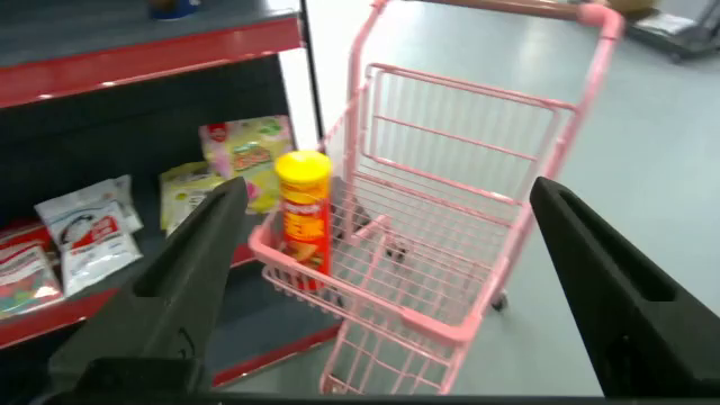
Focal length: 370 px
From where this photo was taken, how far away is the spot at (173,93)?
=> 803mm
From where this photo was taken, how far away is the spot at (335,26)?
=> 2717mm
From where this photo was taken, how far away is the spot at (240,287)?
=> 1125mm
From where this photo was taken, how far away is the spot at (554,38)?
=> 2656mm
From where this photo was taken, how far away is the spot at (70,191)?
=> 851mm
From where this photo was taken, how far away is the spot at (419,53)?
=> 2578mm
